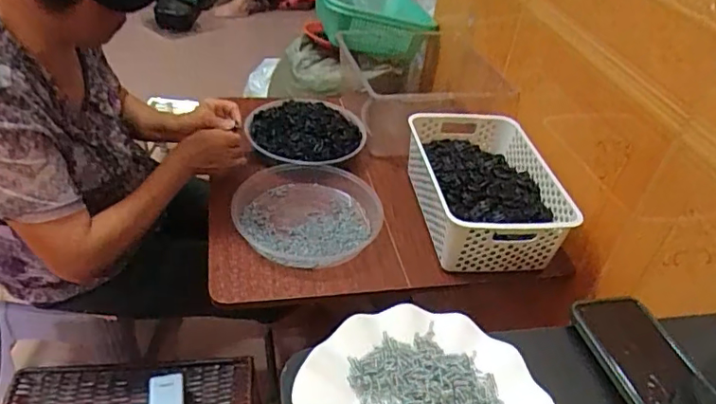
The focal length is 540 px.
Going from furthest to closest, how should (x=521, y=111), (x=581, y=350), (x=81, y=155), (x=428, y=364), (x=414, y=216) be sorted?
(x=521, y=111) → (x=414, y=216) → (x=81, y=155) → (x=581, y=350) → (x=428, y=364)

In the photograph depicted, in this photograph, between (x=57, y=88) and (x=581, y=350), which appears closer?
(x=581, y=350)

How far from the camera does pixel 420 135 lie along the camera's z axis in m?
1.009

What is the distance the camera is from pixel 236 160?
92.9 centimetres

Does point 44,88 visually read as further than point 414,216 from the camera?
No

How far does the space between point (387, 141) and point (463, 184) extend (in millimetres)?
257

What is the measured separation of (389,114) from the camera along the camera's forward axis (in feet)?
3.496

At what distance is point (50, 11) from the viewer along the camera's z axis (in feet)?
2.273

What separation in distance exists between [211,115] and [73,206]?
0.299m

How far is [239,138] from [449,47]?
62.5cm

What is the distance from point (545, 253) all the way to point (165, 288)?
674 mm

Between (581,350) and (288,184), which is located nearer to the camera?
(581,350)

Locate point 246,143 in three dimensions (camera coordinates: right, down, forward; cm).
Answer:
(-20.0, -10.5, 97.5)

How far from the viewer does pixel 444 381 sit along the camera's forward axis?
1.362ft

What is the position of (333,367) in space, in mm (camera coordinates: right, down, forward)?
(-19, 127, 418)

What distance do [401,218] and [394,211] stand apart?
0.063ft

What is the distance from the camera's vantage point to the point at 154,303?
3.287 ft

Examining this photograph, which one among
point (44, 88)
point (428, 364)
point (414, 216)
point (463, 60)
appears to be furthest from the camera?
point (463, 60)

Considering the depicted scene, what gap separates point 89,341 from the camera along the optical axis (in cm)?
105.4

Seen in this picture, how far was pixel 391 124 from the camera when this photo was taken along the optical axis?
1.077 metres

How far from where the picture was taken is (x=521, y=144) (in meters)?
1.011

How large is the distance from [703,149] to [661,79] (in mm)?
111

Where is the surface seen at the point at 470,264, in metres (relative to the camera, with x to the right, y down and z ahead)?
(0.171, 0.095, 0.827)
